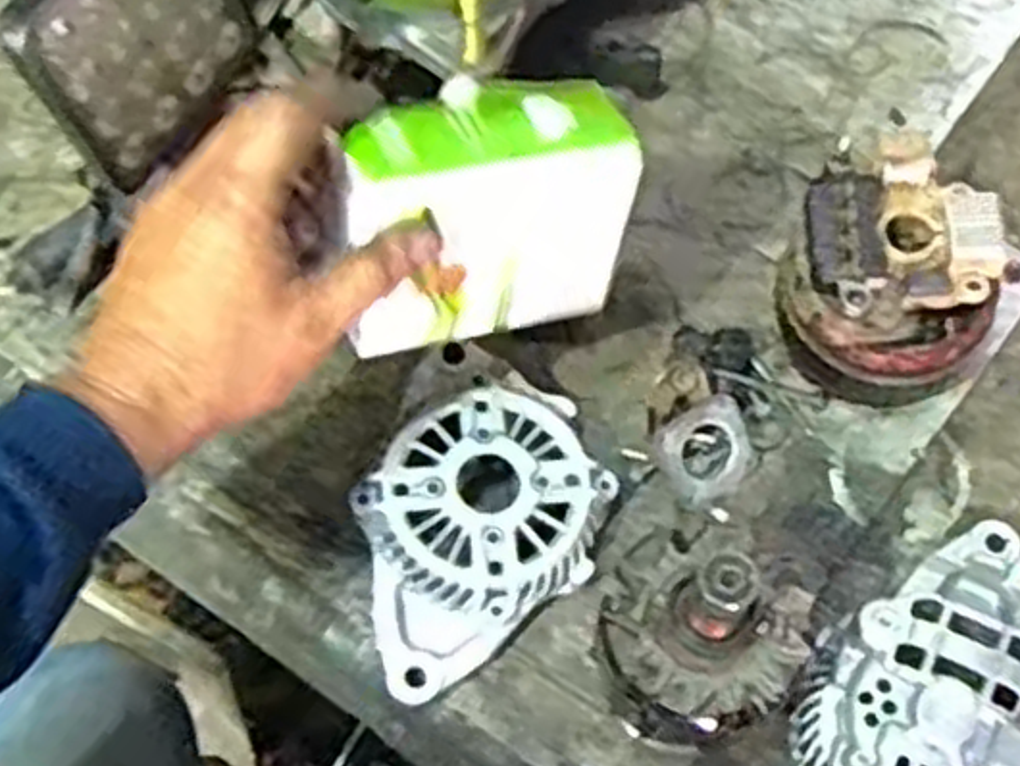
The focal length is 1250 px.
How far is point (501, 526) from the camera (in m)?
0.589
